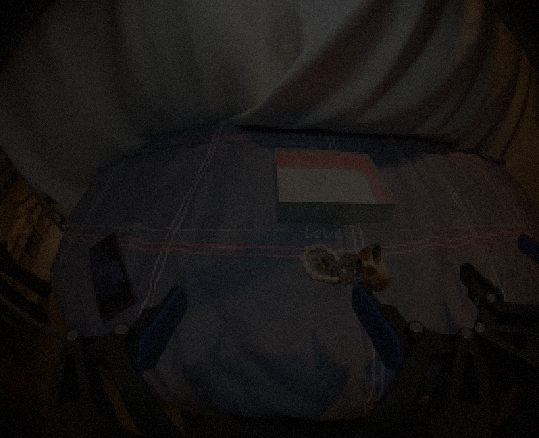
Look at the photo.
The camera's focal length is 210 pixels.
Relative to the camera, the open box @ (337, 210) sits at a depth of 30.9 centimetres.
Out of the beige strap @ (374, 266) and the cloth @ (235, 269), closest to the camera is the beige strap.
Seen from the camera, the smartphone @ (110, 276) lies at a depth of 26.0 centimetres.
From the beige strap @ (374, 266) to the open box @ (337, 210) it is 10.8 centimetres.
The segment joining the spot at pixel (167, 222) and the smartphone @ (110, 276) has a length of 14.6 centimetres.
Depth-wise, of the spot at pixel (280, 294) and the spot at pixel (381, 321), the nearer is the spot at pixel (381, 321).
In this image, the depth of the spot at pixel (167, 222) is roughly 34.7 centimetres.
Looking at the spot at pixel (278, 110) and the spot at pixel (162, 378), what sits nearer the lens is the spot at pixel (162, 378).
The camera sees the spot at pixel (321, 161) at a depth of 40.7 centimetres.
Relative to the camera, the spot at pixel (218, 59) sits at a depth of 33.8 centimetres.
